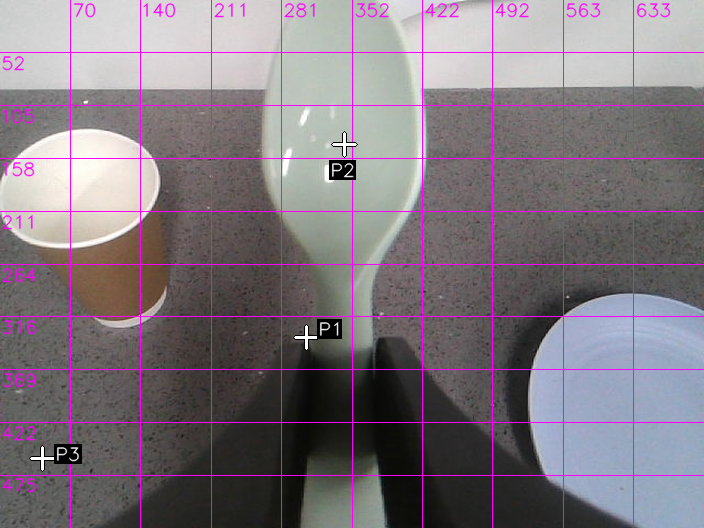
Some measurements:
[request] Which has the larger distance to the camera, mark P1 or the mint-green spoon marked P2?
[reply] mark P1
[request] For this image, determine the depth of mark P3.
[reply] 0.353 m
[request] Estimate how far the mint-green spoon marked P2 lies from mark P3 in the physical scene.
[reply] 0.337 m
